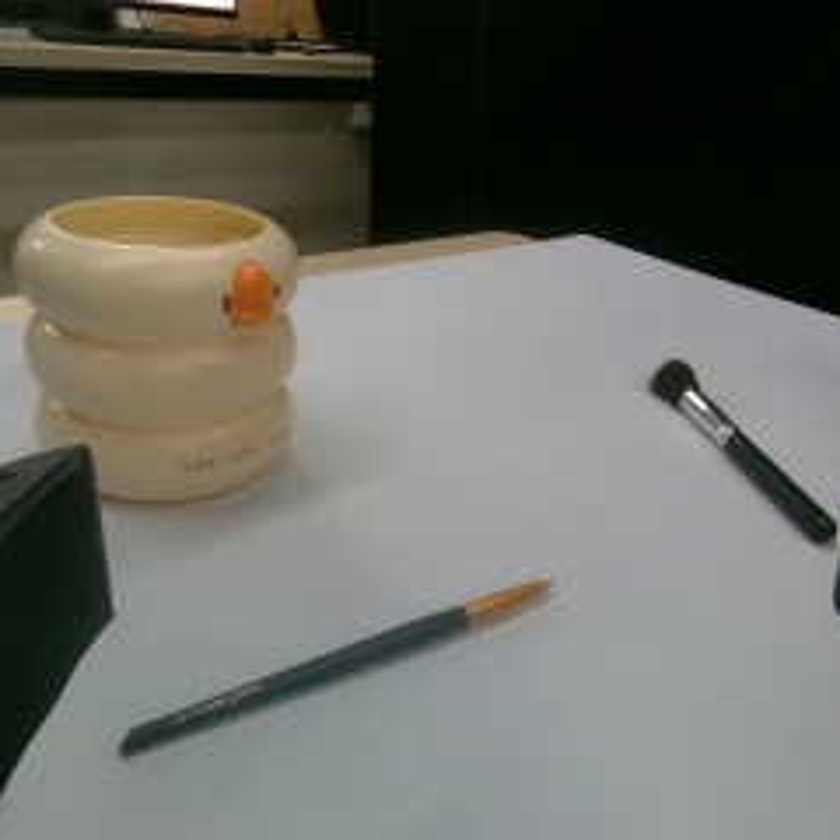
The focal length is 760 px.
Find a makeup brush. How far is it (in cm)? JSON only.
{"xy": [677, 386], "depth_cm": 41.5}
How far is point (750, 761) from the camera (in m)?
0.213
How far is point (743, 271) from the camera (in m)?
1.066
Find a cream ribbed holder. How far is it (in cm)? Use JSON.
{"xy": [155, 274], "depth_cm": 24.9}
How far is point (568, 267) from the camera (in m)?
0.641
